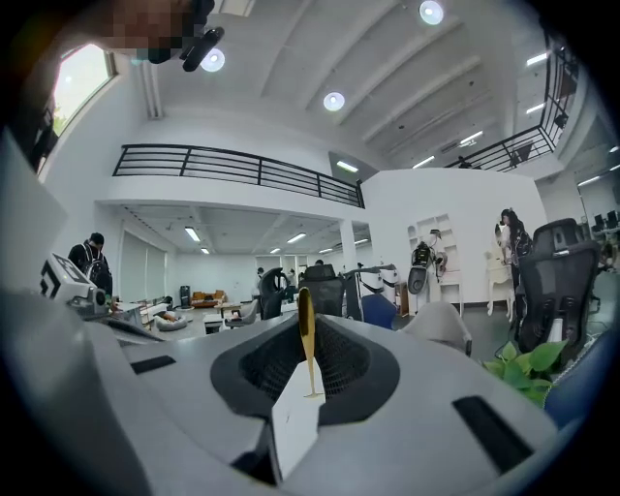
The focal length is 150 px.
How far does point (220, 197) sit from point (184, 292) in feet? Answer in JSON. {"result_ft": 19.8}
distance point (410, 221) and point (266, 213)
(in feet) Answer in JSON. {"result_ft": 10.6}
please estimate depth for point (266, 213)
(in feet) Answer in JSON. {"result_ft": 10.5}
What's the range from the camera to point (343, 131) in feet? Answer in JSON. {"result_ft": 14.7}
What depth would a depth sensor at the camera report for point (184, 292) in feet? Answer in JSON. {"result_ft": 17.4}
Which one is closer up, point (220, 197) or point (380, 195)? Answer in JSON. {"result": "point (220, 197)"}
